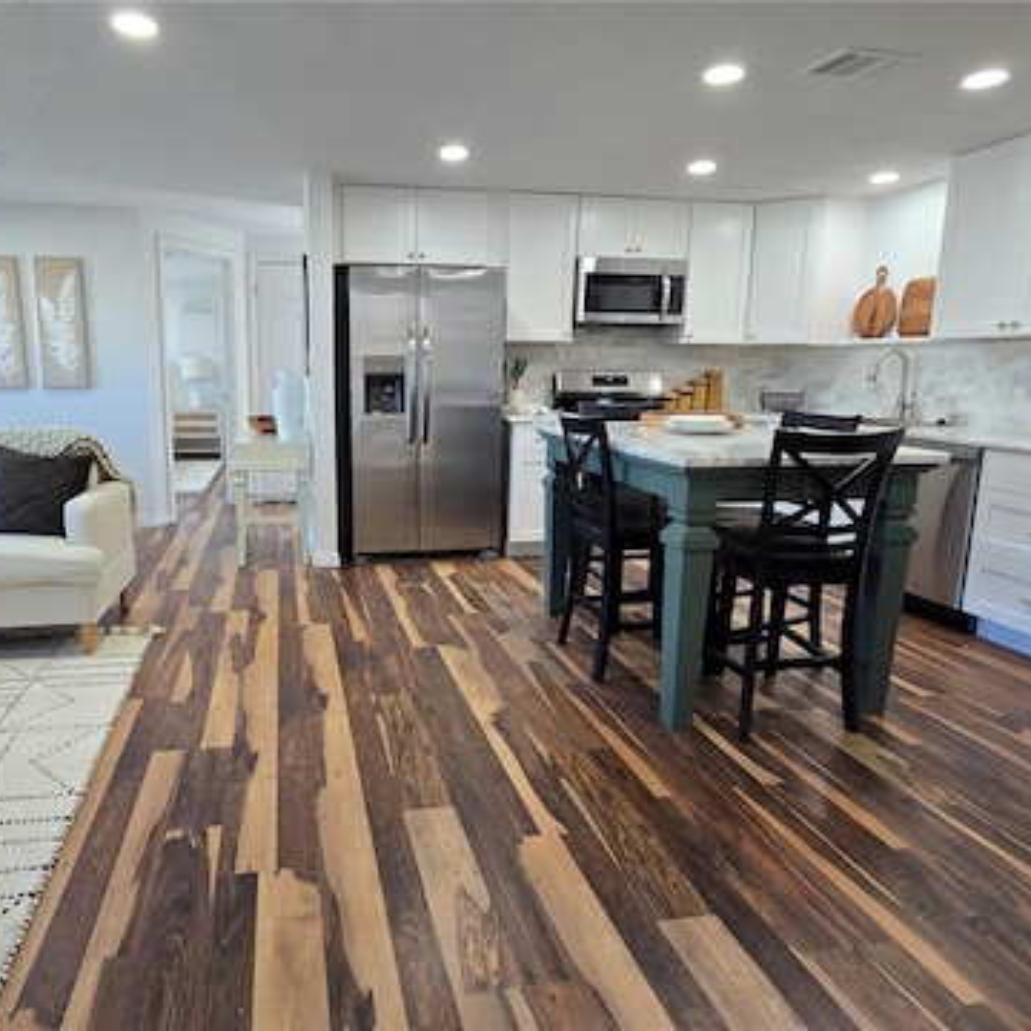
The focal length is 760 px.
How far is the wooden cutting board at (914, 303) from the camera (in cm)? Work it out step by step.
Opposite edges: (921, 277), (912, 337)
Real span ≈ 34.9 cm
Span in pixels = √((921 - 912)² + (337 - 277)²) = 61 px
Distance = focal length × real span / span in pixels = 760 × 34.9 / 61 = 434.8 cm
